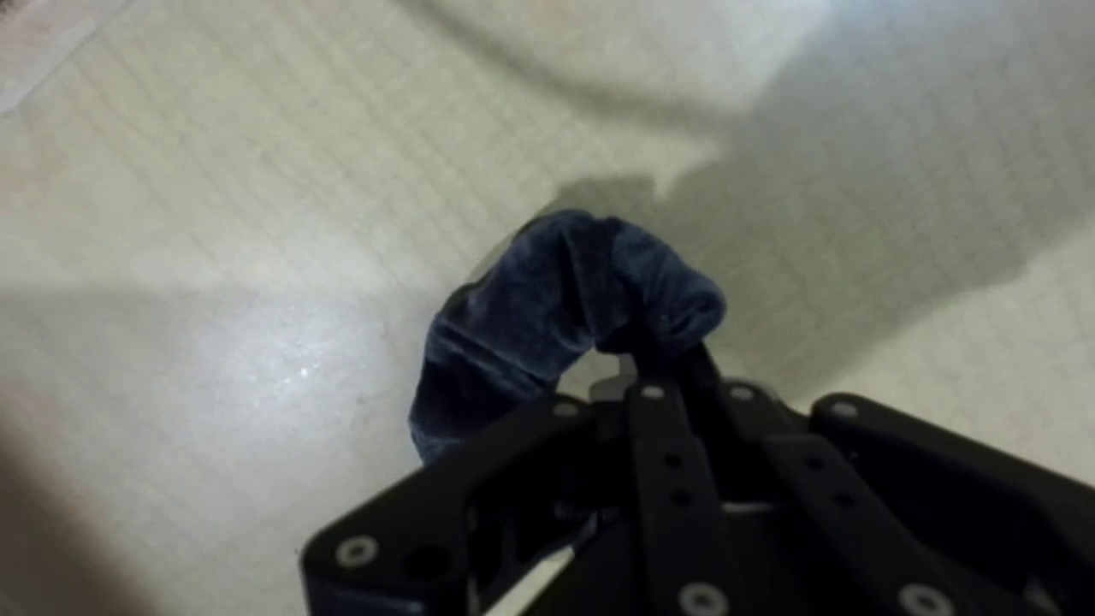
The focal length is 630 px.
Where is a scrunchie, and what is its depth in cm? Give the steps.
Position in the image: (522, 317)
Opposite edges: (422, 367), (678, 255)
Apparent span = √((678 − 422)² + (367 − 255)²) = 279 px
Real span ≈ 6.9 cm
Distance = focal length × real span / apparent span = 630 × 6.9 / 279 = 15.6 cm
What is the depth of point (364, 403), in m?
0.184
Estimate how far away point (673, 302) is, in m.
0.149
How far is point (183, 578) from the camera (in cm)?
19.9
